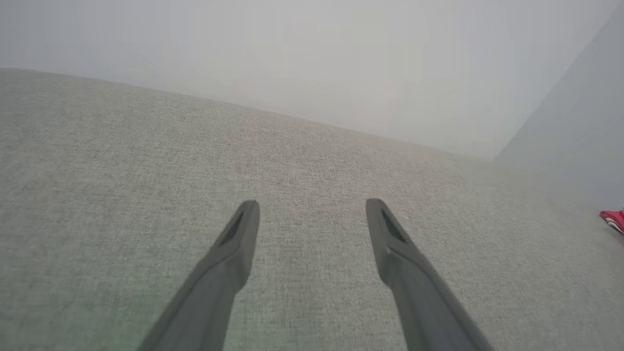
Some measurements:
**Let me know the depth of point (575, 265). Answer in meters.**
It's 0.234m away.

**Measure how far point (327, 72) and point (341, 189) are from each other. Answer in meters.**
The distance is about 0.334m.

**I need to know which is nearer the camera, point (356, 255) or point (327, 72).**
The closer one is point (356, 255).

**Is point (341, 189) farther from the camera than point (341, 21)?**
No.

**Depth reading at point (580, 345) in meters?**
Roughly 0.172m.

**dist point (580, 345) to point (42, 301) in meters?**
roughly 0.309m

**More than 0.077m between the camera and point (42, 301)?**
Yes.

